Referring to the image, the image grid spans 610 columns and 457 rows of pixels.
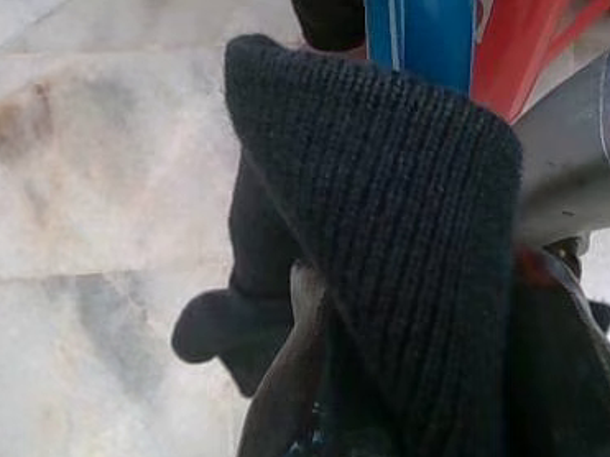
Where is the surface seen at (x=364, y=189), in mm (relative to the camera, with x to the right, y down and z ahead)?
(5, -3, 61)

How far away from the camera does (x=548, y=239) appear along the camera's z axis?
0.41 m

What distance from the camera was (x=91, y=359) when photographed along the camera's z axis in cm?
82.3

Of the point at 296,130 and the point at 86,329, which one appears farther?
the point at 86,329

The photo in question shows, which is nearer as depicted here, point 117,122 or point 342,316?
point 342,316

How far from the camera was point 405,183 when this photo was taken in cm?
6.0

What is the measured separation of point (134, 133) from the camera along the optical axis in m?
0.90

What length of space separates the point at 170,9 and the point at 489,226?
0.96m

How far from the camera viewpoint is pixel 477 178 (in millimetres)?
62

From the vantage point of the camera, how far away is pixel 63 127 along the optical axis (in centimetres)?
90.5

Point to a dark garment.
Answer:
(383, 288)

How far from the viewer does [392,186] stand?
0.06 meters

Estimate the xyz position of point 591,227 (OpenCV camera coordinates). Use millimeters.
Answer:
(165, 0, 375)

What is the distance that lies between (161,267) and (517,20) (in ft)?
1.66

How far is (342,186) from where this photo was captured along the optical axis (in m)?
0.06

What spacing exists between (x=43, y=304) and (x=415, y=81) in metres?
0.85

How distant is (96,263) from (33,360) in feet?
0.43
